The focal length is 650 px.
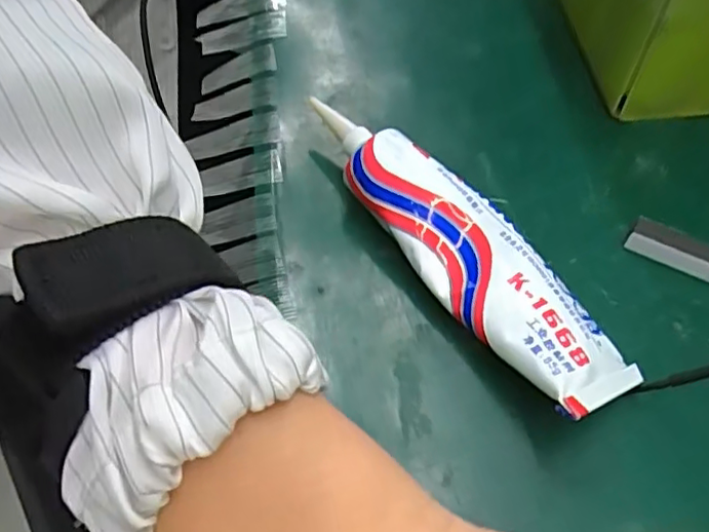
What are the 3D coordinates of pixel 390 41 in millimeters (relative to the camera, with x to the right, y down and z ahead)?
(19, -119, 345)

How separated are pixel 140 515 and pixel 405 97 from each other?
0.25 metres

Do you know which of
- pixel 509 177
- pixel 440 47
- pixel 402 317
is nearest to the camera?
pixel 402 317

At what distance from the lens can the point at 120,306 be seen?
133 mm

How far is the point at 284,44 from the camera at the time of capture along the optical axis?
34.0cm

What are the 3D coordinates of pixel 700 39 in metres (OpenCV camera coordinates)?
(0.149, -0.097, 0.281)

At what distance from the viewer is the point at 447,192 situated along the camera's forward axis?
0.26 m

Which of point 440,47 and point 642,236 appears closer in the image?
point 642,236

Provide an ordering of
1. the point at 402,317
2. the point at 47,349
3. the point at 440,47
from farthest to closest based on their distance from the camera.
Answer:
the point at 440,47 → the point at 402,317 → the point at 47,349

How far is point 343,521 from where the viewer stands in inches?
4.82

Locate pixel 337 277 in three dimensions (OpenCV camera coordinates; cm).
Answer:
(-0.7, 0.5, 26.6)

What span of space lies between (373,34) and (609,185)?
5.79 inches

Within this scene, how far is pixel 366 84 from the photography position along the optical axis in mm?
335

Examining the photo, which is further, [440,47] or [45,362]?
[440,47]

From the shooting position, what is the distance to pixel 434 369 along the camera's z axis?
0.24m

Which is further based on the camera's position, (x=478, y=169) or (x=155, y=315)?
(x=478, y=169)

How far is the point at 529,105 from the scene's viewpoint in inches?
12.72

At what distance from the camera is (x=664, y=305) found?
0.26 meters

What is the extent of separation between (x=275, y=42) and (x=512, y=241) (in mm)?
178

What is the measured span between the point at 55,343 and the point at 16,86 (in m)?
0.06

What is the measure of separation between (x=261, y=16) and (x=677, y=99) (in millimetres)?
217

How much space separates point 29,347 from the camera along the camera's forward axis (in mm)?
131

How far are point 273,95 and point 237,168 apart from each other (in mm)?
50
